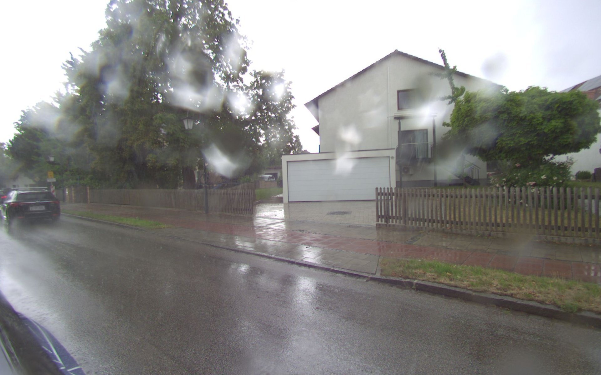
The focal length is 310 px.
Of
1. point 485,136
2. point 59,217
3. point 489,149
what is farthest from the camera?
point 59,217

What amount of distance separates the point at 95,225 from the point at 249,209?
6487 millimetres

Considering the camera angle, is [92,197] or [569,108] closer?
[569,108]

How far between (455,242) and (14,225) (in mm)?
15163

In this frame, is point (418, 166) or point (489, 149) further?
point (418, 166)

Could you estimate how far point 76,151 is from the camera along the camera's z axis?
22552 millimetres

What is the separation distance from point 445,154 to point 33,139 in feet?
139

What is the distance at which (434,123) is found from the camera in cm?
1944

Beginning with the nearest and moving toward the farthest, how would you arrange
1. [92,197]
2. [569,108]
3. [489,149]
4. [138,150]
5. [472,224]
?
[472,224] → [569,108] → [489,149] → [138,150] → [92,197]

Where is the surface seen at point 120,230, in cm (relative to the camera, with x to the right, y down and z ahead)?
(-621, 152, 1107)

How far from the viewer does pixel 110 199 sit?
71.6ft

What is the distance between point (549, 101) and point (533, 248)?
17.2ft

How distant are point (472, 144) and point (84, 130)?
69.9 ft

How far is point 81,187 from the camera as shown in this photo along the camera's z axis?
29.7 meters

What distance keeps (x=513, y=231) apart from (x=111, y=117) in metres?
21.5

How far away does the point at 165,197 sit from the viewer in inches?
661

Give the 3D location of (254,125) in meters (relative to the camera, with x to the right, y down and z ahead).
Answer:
(-2.53, -3.63, 19.08)

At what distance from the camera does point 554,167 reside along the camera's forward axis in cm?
954

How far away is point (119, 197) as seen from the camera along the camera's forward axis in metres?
20.8

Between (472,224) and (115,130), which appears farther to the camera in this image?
(115,130)

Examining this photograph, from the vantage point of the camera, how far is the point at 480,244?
271 inches

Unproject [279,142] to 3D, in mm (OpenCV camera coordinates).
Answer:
(-1028, -2748, 19887)

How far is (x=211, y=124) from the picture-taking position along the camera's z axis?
71.5 feet
